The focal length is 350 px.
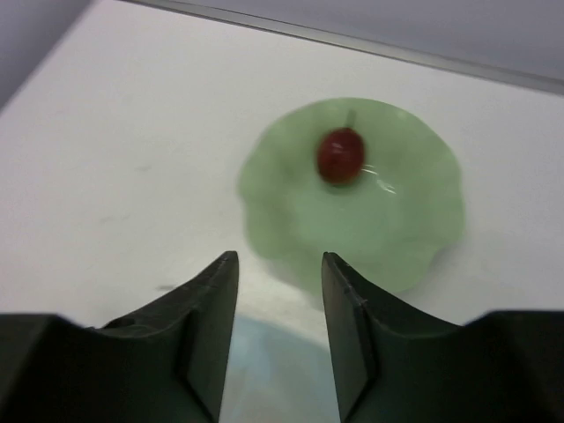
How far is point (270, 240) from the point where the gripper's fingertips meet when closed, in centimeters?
22.5

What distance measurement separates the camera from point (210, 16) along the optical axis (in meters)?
0.536

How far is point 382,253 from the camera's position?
344mm

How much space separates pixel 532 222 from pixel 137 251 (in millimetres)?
428

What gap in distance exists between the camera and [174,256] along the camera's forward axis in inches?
15.19

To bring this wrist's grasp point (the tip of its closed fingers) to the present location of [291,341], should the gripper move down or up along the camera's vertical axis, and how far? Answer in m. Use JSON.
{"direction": "down", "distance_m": 0.107}

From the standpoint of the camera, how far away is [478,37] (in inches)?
17.27

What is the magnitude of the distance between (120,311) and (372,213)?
0.948 ft

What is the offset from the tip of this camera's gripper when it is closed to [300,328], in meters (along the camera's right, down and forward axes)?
(0.021, 0.095, 0.191)

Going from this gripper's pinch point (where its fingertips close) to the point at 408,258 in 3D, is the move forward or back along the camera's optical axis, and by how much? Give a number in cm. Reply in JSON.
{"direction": "forward", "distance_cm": 16.3}

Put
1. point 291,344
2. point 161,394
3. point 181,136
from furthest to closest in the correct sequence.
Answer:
1. point 181,136
2. point 291,344
3. point 161,394

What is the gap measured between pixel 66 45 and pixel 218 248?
437mm

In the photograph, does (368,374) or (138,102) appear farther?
(138,102)

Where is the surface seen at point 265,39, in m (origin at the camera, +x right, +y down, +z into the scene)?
(-0.019, -0.249, 0.504)

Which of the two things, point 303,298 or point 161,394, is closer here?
point 161,394

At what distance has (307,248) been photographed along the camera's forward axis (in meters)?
0.367

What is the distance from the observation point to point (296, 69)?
0.475m

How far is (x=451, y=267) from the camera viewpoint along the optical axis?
0.349 m

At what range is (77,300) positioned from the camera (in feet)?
1.243

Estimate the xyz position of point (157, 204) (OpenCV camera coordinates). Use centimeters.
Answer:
(-14.5, -0.6, 41.4)

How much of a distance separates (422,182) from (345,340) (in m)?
0.283

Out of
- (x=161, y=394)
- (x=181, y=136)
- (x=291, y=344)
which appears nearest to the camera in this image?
(x=161, y=394)

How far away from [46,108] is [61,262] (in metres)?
0.242

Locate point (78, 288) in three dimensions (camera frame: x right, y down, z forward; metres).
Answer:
(-0.224, 0.088, 0.385)

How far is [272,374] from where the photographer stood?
12.89 inches

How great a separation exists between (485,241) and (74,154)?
50.7cm

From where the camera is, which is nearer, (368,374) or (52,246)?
(368,374)
